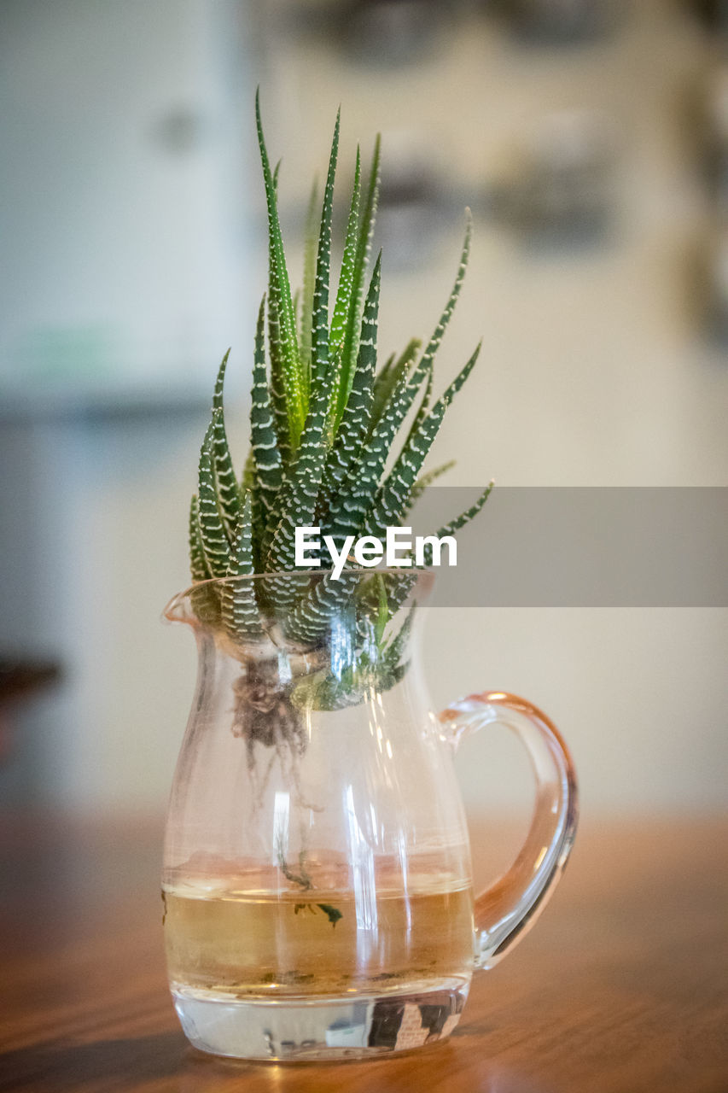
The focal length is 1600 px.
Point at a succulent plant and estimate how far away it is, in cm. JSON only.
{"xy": [320, 446], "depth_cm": 38.6}
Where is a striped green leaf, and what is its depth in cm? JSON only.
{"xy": [282, 305], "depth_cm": 41.8}
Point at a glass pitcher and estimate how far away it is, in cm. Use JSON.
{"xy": [337, 828], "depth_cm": 37.6}
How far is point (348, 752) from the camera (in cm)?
38.3
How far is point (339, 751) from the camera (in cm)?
38.2
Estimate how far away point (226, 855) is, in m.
0.38
